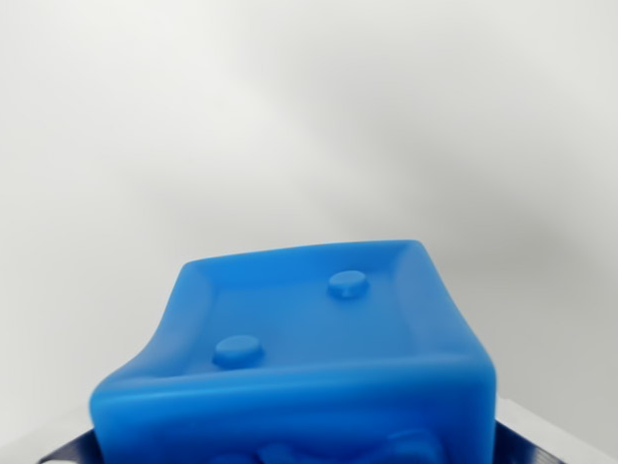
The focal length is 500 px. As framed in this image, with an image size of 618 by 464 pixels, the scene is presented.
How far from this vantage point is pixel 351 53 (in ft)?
0.764

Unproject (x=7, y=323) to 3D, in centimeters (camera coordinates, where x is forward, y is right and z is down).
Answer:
(27.2, -16.0, 4.9)

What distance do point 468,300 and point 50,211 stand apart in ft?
0.715

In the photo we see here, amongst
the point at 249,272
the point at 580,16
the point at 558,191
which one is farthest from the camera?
the point at 558,191

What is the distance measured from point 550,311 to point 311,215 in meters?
0.136

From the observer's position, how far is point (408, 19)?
0.749 ft

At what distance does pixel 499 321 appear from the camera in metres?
0.268

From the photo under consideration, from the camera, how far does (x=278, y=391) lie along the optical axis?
7.2 cm

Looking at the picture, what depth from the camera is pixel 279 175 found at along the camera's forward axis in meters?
0.248

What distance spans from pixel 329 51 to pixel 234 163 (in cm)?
6.9

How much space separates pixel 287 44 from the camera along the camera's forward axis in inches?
9.14

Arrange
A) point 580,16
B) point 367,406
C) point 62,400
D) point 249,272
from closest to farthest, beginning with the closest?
point 367,406
point 249,272
point 580,16
point 62,400

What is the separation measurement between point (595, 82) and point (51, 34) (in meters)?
0.250

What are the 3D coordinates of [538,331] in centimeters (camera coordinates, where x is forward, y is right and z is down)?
(26.9, 12.2, 5.3)

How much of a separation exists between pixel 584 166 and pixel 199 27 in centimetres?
19.3

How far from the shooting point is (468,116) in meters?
0.239

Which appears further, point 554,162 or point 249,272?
point 554,162

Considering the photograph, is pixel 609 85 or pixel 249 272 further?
pixel 609 85

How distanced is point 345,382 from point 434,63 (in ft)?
0.644

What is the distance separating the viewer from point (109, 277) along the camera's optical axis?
0.866ft

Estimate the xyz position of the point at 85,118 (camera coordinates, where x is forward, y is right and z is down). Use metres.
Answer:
(0.242, -0.106, -0.054)

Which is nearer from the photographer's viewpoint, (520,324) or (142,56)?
(142,56)

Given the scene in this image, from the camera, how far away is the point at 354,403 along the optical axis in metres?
0.072
